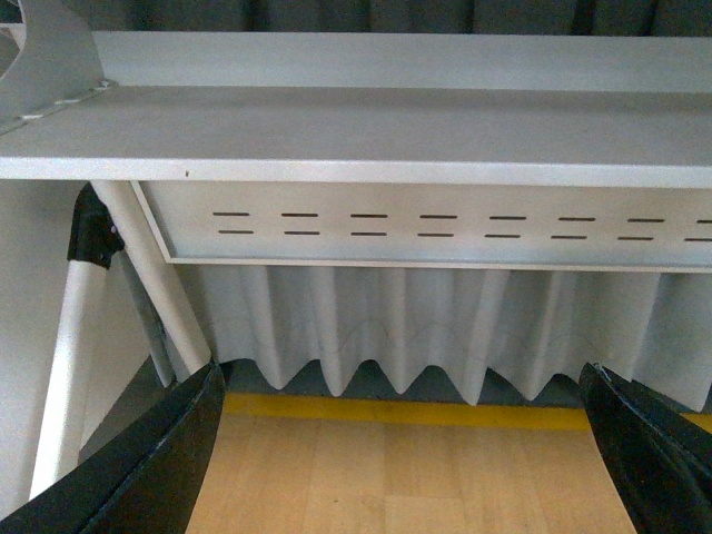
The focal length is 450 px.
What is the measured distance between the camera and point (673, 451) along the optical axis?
0.073m

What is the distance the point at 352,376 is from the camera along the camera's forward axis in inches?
31.58

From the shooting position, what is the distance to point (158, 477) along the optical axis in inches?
2.89

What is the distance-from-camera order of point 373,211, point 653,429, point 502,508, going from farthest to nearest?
point 502,508 > point 373,211 > point 653,429

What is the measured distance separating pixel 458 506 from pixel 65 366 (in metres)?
0.556

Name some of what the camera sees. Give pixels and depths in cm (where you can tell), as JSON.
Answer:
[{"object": "white table leg", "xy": [72, 346], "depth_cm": 46.4}, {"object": "grey table", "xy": [367, 167]}]

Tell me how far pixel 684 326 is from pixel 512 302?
27.3cm

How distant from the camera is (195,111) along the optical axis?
47.9 centimetres

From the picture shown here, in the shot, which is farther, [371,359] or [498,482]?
[371,359]

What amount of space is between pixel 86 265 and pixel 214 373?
479 mm

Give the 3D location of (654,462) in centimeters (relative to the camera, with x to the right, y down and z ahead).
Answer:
(5.2, 3.3, 7.7)

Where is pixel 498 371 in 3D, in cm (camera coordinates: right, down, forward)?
(26.1, 17.8, 80.7)

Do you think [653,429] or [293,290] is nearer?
[653,429]

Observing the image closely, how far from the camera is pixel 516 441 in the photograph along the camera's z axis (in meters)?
0.751

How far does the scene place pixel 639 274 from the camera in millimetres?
638

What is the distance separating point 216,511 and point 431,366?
0.420 m

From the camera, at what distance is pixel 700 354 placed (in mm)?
669

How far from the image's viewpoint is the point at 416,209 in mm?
532
